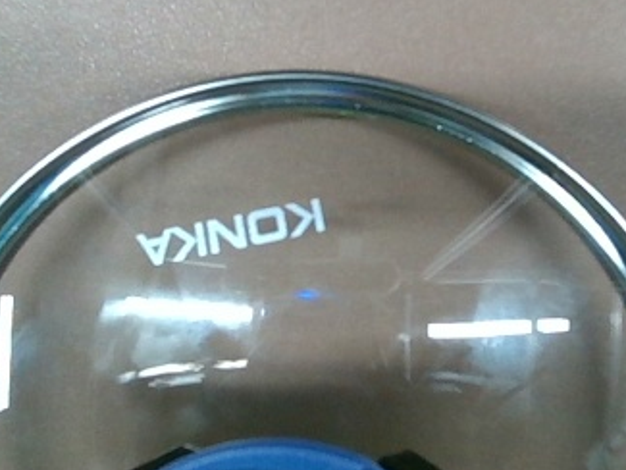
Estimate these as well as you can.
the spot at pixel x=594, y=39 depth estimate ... 16.4cm
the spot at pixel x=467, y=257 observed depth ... 17.0cm
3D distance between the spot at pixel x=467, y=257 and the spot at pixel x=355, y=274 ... 2.6cm
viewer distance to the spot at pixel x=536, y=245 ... 16.8cm
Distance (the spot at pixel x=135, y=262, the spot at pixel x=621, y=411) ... 11.9cm
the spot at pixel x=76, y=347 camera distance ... 18.2cm
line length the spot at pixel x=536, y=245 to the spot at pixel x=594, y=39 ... 4.8cm
